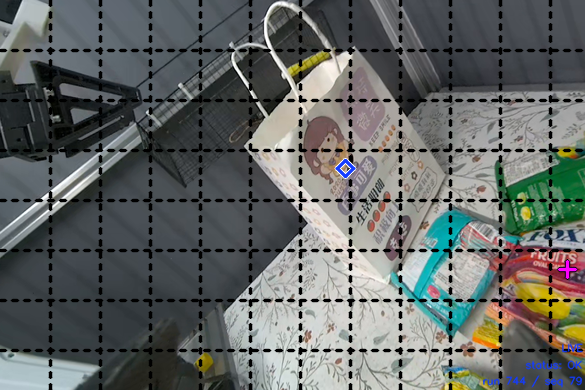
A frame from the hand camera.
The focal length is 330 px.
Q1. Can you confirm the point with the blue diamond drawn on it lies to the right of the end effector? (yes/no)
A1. Yes

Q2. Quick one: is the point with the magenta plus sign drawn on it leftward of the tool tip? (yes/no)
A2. No

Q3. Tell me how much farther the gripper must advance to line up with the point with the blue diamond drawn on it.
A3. About 12.9 inches

